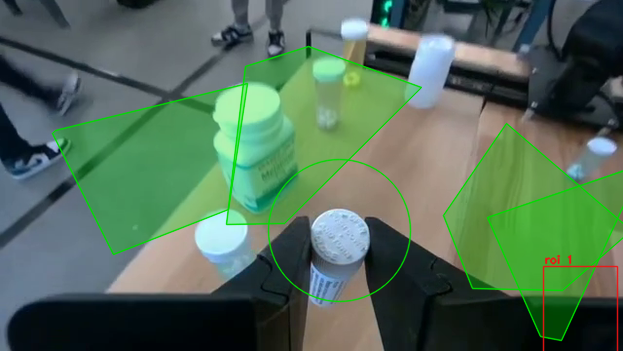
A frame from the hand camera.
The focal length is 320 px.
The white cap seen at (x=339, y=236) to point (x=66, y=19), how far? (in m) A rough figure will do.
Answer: Best guess: 3.55 meters.
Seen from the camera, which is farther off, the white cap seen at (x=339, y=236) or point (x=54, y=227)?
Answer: Point (x=54, y=227), by depth.
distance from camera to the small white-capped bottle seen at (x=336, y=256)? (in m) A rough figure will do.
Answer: Around 0.09 meters.
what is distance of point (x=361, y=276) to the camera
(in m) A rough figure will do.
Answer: Roughly 0.21 meters from the viewpoint.
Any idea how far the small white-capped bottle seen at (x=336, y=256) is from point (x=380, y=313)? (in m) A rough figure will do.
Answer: approx 0.02 meters
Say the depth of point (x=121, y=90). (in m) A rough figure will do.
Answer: Close to 1.99 meters.
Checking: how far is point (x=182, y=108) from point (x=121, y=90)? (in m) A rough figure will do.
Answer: I'd say 0.49 meters.
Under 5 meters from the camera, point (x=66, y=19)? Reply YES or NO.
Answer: YES
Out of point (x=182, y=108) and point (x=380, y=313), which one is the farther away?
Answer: Point (x=182, y=108) is more distant.
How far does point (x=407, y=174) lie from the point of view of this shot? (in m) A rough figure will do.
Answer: 0.26 meters, roughly.
